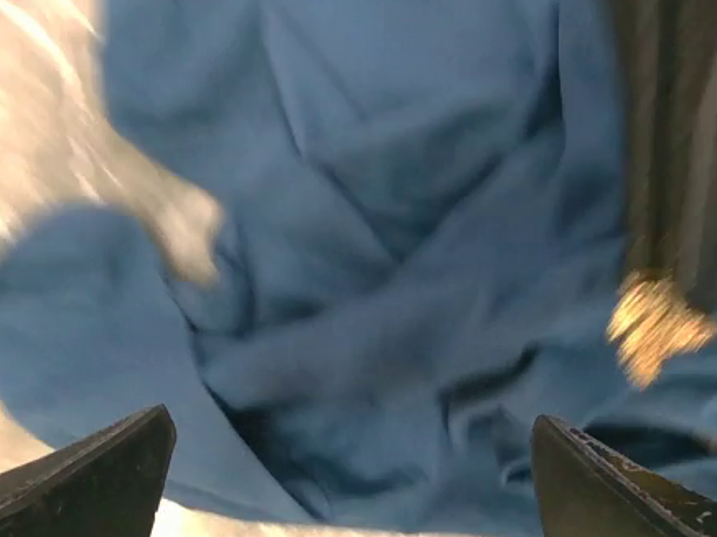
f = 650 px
Prompt: how far is the garment at [396, 121] off the gripper centerline, left or right? I need it in m.
Response: right 0.014

Prompt: How far forward along the tool axis does the garment at [396, 121] sit relative to the gripper's fingertips? I need it in m. Digits only.
Response: 0.208

